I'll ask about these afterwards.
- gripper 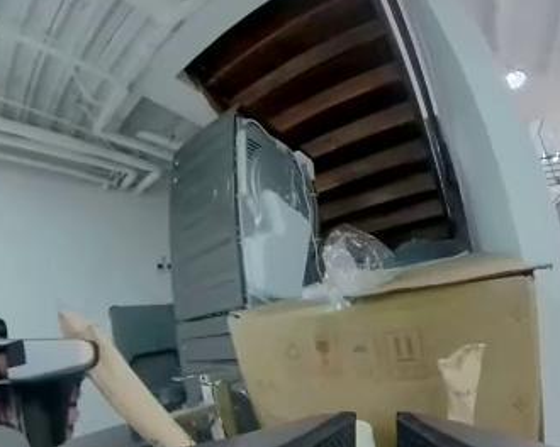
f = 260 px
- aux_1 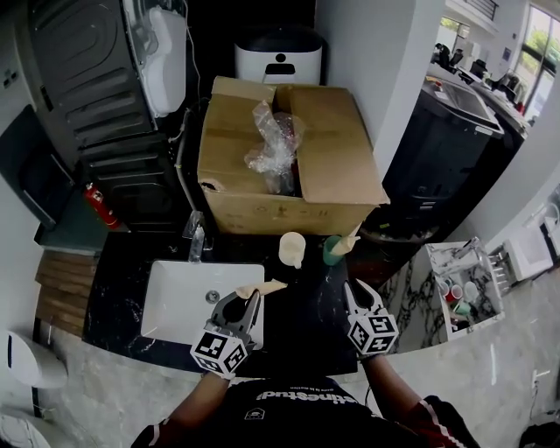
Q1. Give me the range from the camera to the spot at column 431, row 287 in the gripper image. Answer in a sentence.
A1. The range from the camera to the spot at column 431, row 287 in the gripper image is 9.6 inches.

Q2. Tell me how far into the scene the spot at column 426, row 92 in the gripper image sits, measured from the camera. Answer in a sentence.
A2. In camera coordinates, the spot at column 426, row 92 in the gripper image has a depth of 60.4 inches.

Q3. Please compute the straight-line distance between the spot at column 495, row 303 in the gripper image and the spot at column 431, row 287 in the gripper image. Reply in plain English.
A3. Straight-line distance, the spot at column 495, row 303 in the gripper image to the spot at column 431, row 287 in the gripper image: 3.0 inches.

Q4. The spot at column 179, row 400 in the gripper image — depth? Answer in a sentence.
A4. In camera coordinates, the spot at column 179, row 400 in the gripper image has a depth of 78.5 inches.

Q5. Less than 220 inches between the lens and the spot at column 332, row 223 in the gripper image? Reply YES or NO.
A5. YES.

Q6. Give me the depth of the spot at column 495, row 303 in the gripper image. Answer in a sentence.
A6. The camera sees the spot at column 495, row 303 in the gripper image at a depth of 7.8 inches.

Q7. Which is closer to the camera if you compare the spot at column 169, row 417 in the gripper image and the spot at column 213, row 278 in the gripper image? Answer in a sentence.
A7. Of the spot at column 169, row 417 in the gripper image and the spot at column 213, row 278 in the gripper image, the camera is closer to the spot at column 169, row 417 in the gripper image.

